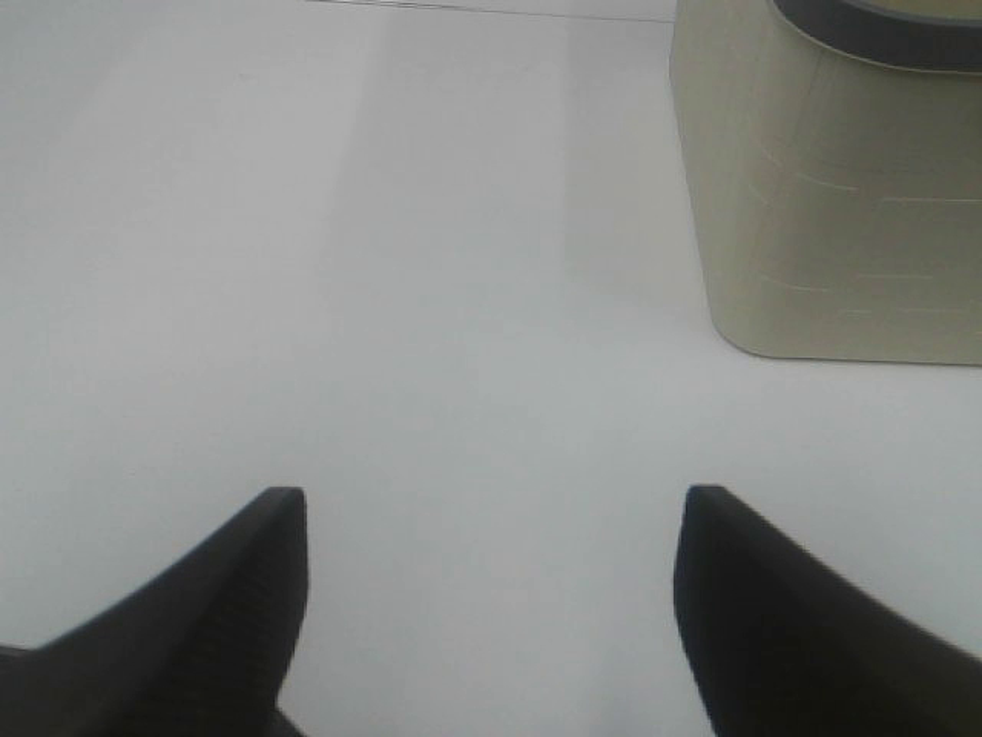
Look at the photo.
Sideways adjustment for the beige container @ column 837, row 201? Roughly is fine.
16 centimetres to the right
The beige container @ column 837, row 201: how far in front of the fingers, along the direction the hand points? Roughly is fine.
24 centimetres
